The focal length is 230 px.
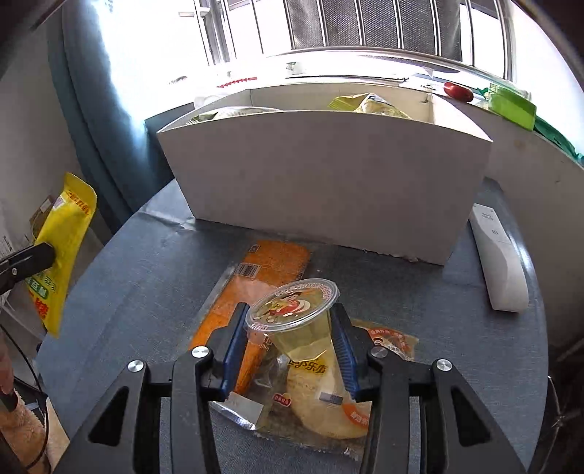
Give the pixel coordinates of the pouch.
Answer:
(62,248)

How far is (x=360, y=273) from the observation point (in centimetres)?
17.7

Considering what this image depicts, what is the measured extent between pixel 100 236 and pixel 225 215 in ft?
2.854

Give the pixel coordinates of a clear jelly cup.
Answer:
(296, 317)

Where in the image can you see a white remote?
(496, 266)

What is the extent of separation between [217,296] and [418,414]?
17.7cm

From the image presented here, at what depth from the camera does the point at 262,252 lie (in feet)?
0.628

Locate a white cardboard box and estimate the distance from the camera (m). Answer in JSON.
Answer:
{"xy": [321, 175], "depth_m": 0.153}

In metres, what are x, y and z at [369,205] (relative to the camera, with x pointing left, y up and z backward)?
(-0.060, 0.034, -0.156)

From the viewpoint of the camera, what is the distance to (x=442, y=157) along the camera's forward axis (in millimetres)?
106

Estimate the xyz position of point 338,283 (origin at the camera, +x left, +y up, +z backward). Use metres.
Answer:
(-0.040, -0.025, -0.174)

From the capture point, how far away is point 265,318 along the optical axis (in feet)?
0.321

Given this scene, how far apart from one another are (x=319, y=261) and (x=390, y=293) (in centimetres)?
6.5

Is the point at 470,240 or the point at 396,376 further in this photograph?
the point at 470,240

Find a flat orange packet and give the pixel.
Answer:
[263, 288]

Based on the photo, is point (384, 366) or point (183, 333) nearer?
point (384, 366)

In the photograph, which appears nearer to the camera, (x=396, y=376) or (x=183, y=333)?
(x=396, y=376)

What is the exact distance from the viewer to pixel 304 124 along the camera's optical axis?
0.423 feet

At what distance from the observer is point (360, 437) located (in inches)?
3.40

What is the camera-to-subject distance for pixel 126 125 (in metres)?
0.406

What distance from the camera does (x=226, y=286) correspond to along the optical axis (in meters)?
0.176

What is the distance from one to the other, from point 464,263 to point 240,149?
22.4 cm
